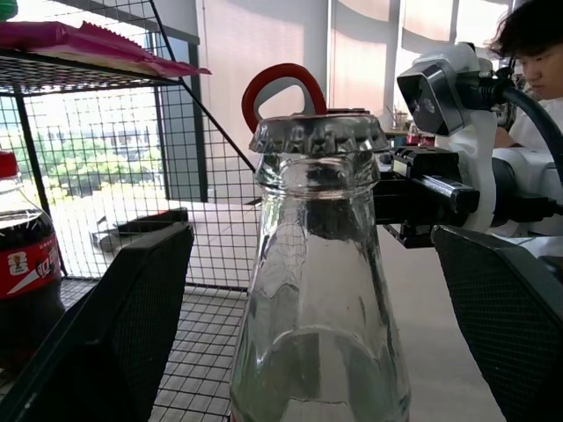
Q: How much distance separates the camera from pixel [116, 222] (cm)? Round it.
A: 55 cm.
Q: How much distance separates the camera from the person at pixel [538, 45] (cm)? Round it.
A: 85 cm.
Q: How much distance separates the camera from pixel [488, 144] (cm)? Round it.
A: 19 cm.
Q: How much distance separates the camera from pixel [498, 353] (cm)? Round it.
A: 7 cm.
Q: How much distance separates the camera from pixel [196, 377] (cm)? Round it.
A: 24 cm.
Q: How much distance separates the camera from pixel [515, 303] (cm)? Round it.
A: 7 cm.
